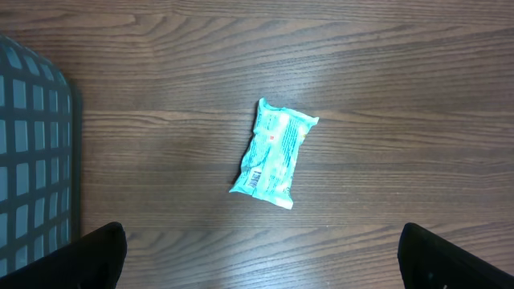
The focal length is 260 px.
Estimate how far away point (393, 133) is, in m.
0.366
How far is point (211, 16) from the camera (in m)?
0.341
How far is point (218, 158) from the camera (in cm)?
35.1
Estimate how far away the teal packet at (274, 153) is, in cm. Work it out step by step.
Actual size ≈ 12.0 cm
Edges: (260, 198), (289, 109)
Size in the image = sqrt((289 - 260)^2 + (198 - 109)^2) = 94 px
Depth = focal length * actual size / size in the image = 260 * 12.0 / 94 = 33.2 cm
